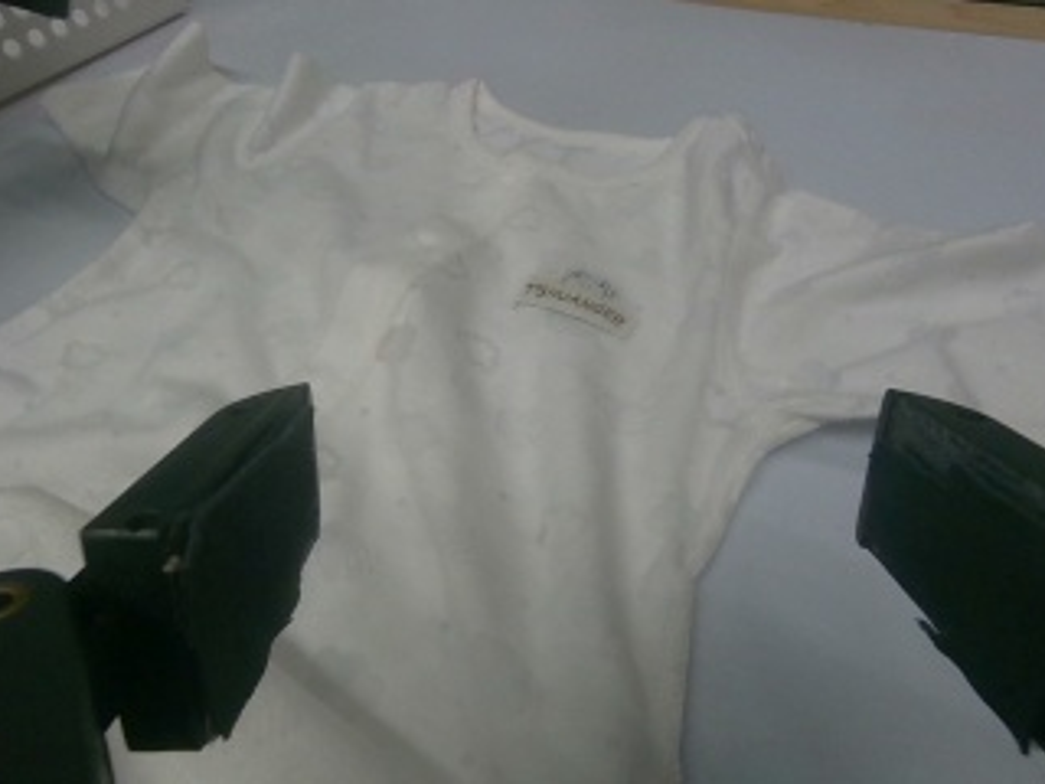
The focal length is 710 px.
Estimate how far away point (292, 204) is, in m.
0.30
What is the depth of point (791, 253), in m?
0.25
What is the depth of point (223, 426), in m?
0.08
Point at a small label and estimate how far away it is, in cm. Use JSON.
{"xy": [579, 295], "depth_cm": 24.1}
